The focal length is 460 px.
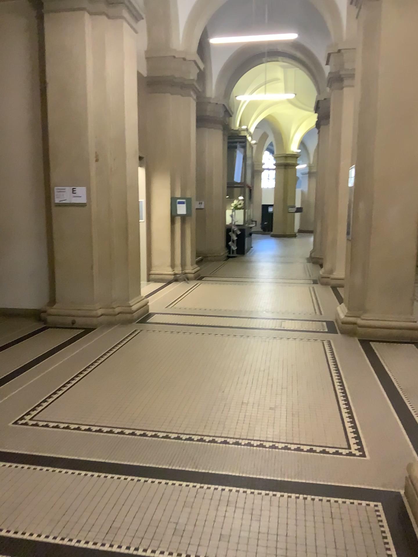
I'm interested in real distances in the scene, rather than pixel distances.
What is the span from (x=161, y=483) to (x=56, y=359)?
239 centimetres

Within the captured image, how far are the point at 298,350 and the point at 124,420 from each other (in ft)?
7.36

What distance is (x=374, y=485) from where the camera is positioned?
2.56 metres

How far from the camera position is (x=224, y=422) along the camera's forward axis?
3.30m

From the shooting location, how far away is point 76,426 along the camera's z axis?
319 centimetres

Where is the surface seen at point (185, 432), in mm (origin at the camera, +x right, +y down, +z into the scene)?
(-156, 1089, 3137)

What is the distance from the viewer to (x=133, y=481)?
2.58m

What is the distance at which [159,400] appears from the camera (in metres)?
3.66

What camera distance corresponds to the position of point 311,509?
2352mm

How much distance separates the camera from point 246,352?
4.86 metres

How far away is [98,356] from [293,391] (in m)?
2.01

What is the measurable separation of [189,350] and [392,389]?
2.04 metres

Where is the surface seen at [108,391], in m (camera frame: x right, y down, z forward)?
(-0.82, 0.98, 3.82)

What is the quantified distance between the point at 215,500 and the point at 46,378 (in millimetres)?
2226

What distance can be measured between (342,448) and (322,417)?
44 centimetres

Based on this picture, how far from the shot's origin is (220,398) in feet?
12.2

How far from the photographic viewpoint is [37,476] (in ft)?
8.67

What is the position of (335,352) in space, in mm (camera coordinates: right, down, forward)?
(1327, 836, 4832)
